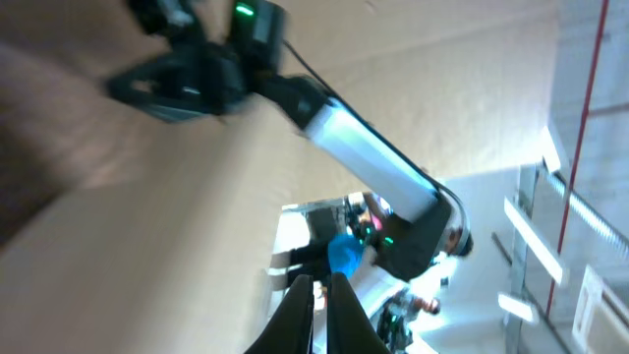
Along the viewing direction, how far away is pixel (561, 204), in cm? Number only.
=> 346.5
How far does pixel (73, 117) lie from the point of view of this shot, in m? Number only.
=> 0.335
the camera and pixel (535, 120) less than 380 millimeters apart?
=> No.
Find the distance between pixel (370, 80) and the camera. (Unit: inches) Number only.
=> 32.2
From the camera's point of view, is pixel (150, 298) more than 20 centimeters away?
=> Yes.
